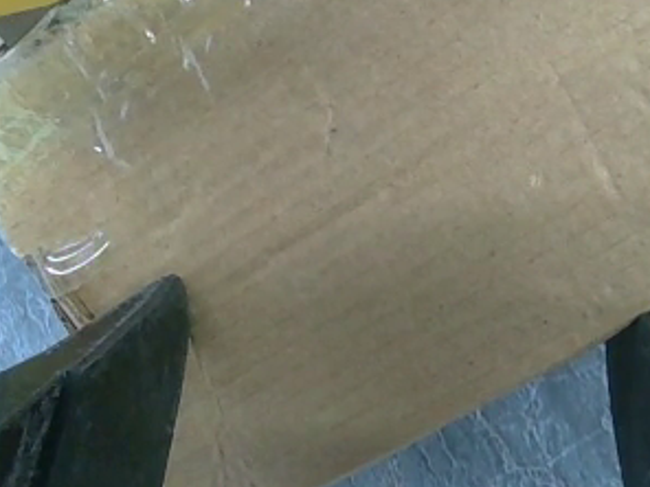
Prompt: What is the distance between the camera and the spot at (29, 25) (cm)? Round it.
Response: 14 centimeters.

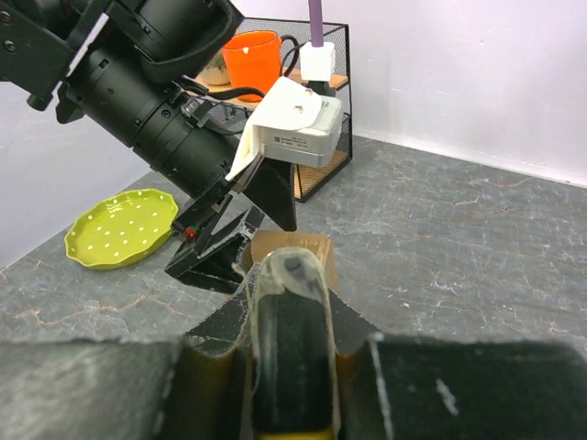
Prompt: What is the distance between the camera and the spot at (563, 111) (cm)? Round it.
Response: 56 centimeters.

